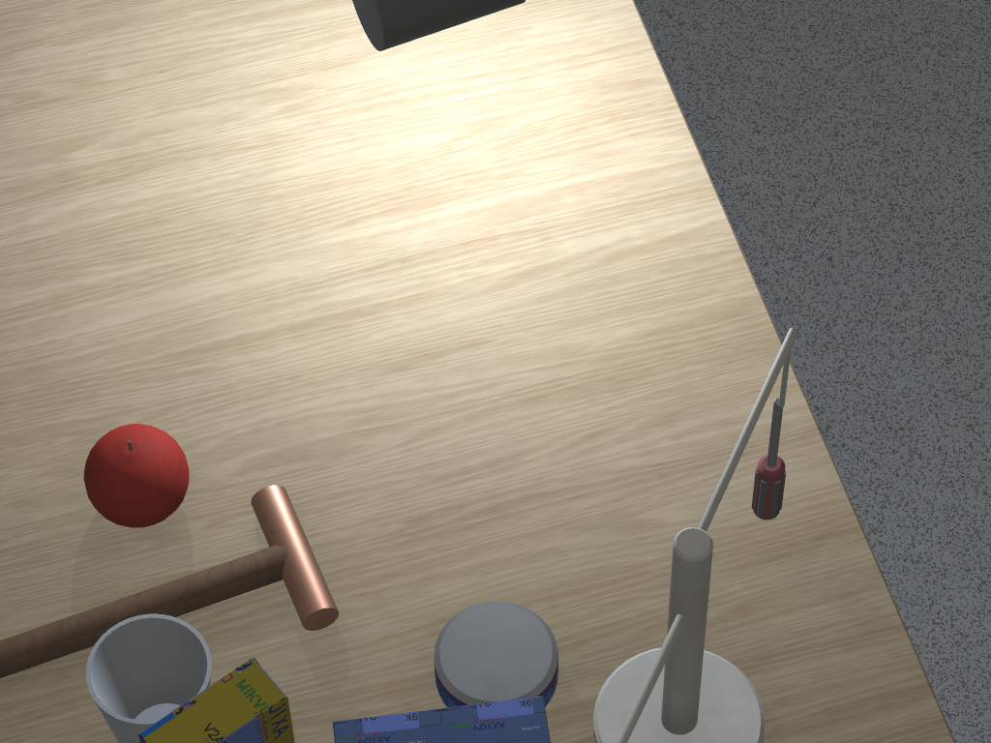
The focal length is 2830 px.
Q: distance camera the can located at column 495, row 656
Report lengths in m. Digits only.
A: 1.93
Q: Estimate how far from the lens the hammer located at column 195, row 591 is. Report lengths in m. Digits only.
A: 1.97
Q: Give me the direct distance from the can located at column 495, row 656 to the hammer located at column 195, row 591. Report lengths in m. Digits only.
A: 0.22
